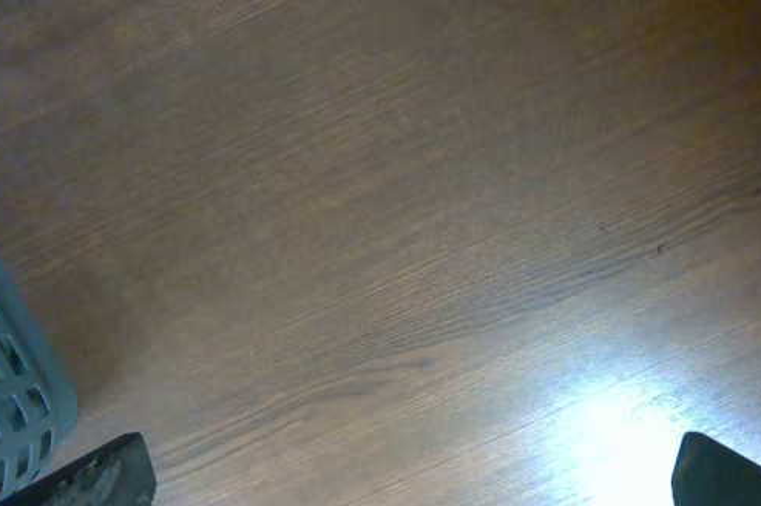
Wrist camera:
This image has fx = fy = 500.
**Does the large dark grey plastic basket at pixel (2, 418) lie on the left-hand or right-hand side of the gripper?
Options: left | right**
left

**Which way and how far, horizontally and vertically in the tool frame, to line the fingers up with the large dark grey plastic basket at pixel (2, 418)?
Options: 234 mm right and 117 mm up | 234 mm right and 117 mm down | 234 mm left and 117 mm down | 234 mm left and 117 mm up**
234 mm left and 117 mm down

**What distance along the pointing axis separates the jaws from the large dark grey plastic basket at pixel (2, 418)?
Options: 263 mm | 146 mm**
146 mm

